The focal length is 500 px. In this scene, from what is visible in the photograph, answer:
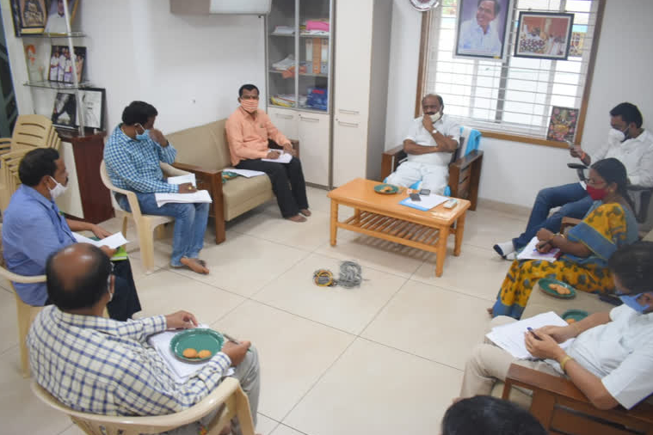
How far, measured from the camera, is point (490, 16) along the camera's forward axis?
4455mm

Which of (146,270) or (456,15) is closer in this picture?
(146,270)

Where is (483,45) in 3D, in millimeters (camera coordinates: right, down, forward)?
(1433, -1571, 4568)

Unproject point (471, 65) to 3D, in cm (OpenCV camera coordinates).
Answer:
(138, -144, 473)

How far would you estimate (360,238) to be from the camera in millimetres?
4270

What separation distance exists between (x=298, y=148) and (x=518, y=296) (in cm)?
271

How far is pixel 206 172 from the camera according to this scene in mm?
3880

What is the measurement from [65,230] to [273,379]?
4.42ft

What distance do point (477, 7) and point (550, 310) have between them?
3.12 meters

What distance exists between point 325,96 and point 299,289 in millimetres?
2418

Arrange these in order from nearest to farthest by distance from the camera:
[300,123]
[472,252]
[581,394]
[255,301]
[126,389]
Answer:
[126,389] → [581,394] → [255,301] → [472,252] → [300,123]

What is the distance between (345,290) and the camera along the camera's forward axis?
3469 mm

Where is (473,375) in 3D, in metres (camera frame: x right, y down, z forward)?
(0.62, 0.66, 2.10)

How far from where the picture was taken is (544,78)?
14.7 ft

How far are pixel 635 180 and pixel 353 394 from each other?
9.16ft

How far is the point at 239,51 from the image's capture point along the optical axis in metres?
4.94

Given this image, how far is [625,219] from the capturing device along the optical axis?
2.50 metres

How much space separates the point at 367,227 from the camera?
13.3ft

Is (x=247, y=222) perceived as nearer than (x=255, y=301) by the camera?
No

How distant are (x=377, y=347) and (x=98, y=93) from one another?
10.2 feet

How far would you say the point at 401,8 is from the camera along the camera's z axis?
15.9 ft

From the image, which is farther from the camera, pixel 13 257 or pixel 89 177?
pixel 89 177

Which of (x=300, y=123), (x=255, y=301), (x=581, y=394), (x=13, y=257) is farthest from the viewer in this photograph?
(x=300, y=123)
